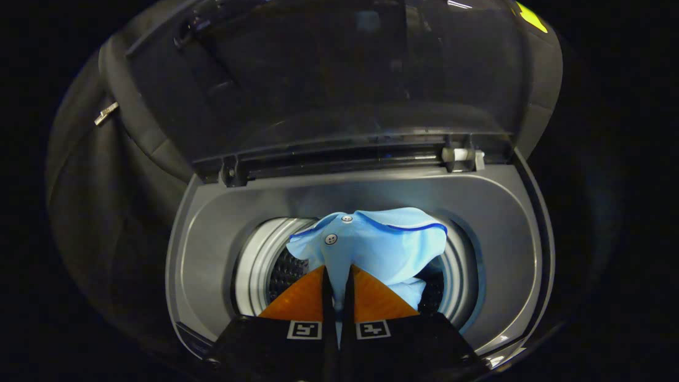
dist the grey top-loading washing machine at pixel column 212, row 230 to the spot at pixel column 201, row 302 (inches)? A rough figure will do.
4 in.

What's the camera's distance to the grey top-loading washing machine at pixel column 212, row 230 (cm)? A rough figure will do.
21 cm.

